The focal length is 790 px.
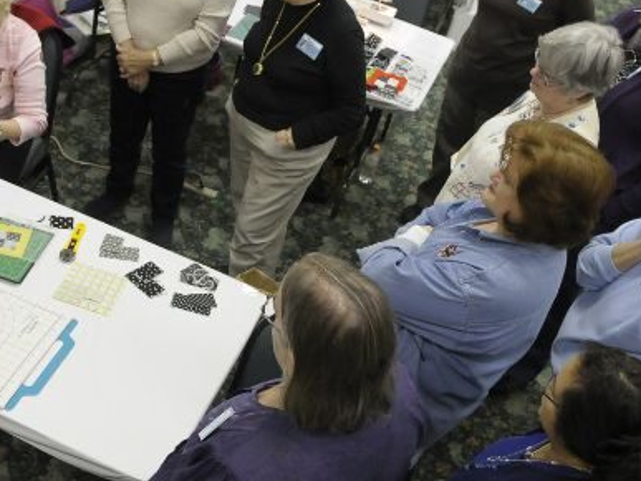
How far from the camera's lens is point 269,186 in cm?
284

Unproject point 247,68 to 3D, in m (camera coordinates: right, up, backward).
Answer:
(-0.25, 0.59, -2.68)

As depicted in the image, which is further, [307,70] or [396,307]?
[307,70]

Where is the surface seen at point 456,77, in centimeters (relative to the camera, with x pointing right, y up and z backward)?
(60, 72, -354)

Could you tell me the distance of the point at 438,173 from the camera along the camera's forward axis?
3.78 m

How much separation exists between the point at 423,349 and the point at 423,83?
1.77m

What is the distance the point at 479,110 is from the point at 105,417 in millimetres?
2336

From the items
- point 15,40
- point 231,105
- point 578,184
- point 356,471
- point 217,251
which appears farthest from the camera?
point 217,251

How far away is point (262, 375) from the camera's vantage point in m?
2.06

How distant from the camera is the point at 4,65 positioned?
7.87ft

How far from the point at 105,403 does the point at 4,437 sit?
0.92 meters

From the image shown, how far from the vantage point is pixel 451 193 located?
252cm

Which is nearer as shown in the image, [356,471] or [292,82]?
[356,471]

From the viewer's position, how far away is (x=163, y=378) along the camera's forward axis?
1.93m

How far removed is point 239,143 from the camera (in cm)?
289

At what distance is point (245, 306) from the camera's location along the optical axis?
7.15ft

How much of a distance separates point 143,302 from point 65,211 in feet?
1.40

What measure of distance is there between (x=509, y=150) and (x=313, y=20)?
0.83 metres

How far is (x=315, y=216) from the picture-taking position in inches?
152

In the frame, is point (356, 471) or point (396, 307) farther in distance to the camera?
point (396, 307)

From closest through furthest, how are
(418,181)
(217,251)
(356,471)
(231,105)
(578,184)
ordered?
(356,471)
(578,184)
(231,105)
(217,251)
(418,181)

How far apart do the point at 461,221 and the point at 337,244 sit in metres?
1.72

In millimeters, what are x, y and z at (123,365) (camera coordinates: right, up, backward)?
(-490, -311, -1930)
